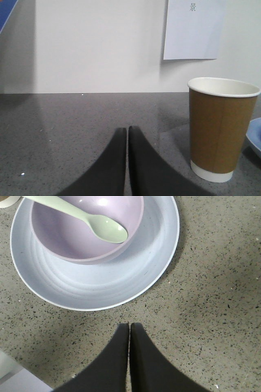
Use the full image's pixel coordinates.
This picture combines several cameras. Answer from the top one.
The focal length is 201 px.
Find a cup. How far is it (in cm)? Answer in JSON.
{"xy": [220, 127], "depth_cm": 24.7}
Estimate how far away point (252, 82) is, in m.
0.691
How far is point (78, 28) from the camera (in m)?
0.601
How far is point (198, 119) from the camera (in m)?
0.265
